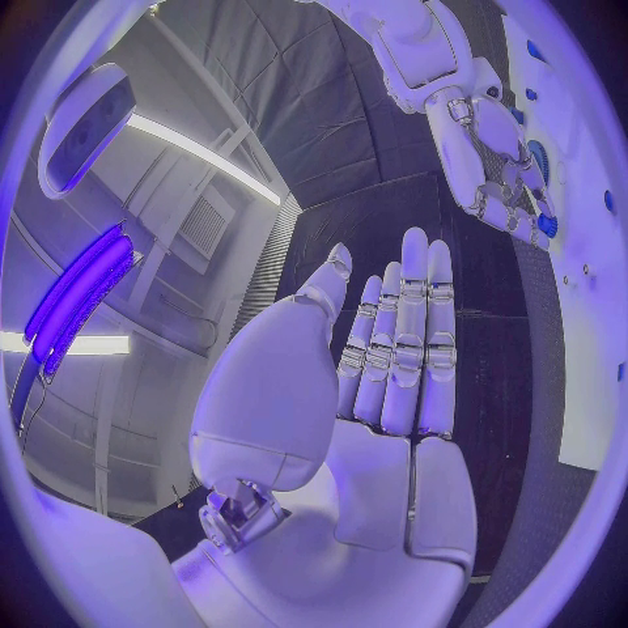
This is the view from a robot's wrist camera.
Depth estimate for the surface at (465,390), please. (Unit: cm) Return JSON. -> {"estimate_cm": 52.0}
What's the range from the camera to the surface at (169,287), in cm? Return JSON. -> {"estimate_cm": 146.8}
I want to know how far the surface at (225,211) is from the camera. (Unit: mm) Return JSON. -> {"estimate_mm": 1891}
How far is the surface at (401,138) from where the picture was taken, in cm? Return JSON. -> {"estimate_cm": 83.4}
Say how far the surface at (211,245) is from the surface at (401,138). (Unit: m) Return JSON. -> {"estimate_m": 2.031}
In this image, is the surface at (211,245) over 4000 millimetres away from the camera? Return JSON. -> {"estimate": false}
